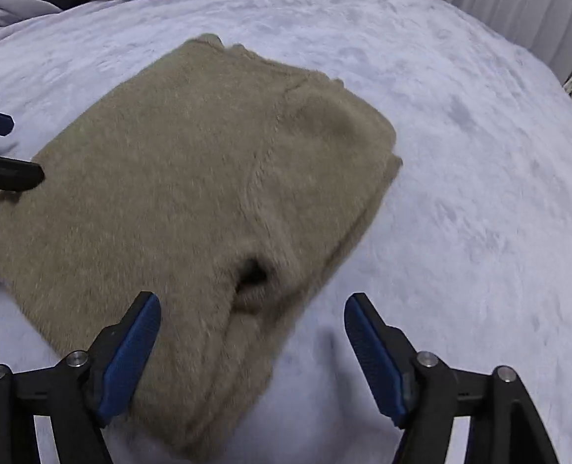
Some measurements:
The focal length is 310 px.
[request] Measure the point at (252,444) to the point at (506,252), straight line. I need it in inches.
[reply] ~8.4 in
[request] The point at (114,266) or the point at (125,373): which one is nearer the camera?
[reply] The point at (125,373)
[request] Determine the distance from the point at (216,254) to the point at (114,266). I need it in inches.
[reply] ~2.0 in
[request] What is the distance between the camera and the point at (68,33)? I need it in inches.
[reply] ~12.8 in
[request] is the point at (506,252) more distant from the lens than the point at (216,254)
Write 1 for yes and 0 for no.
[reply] 1
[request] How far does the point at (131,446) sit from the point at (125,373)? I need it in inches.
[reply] ~2.3 in
